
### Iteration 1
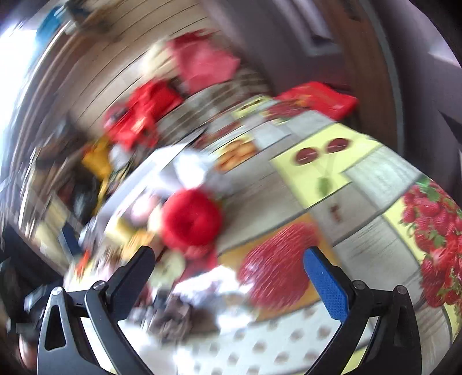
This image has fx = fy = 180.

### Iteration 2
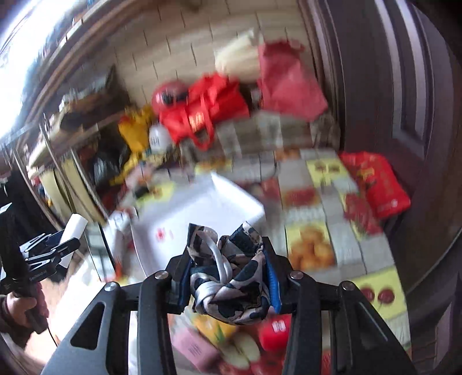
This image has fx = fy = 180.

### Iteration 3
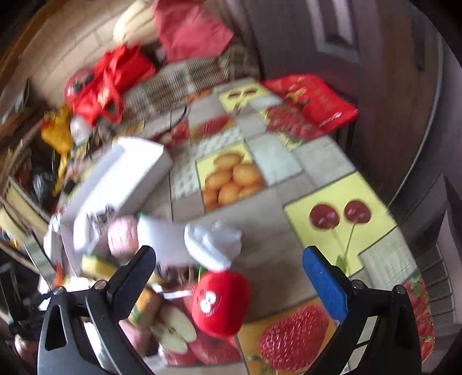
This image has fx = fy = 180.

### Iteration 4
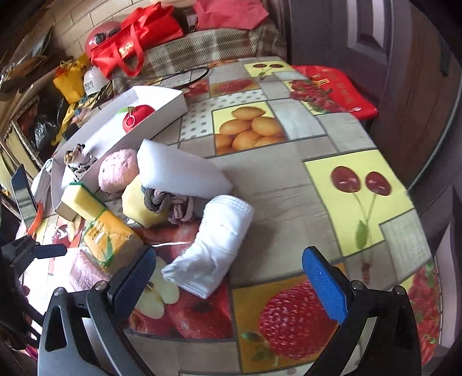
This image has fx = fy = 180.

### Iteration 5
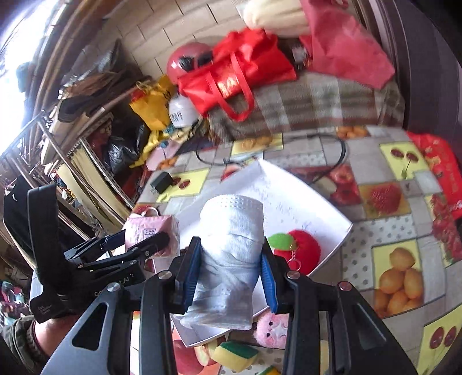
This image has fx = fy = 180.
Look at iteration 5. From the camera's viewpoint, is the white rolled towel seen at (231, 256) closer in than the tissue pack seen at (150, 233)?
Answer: Yes
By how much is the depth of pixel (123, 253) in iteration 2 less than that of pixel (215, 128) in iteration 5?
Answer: 224 millimetres
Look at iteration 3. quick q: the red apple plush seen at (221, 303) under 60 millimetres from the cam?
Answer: No
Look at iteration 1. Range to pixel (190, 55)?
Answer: 591 millimetres
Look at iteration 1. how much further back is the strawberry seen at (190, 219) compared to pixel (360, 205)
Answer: 44 millimetres
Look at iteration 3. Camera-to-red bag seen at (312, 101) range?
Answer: 495 millimetres
